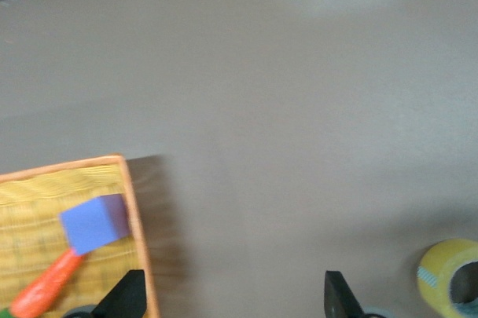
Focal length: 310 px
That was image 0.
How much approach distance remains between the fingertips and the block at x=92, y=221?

around 21.9 cm

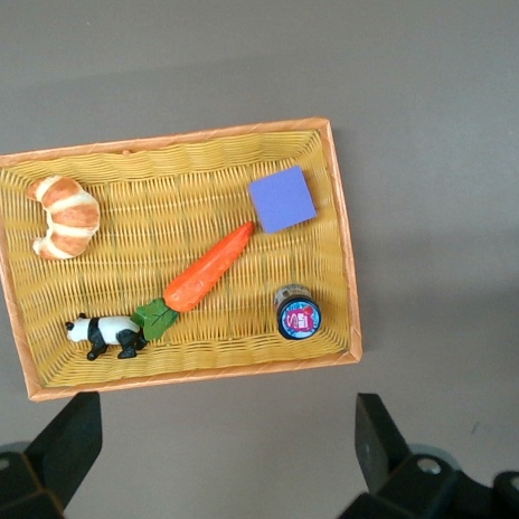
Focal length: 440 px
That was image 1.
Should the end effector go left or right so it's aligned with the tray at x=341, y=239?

right

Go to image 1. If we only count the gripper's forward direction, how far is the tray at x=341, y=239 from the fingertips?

around 33.1 cm

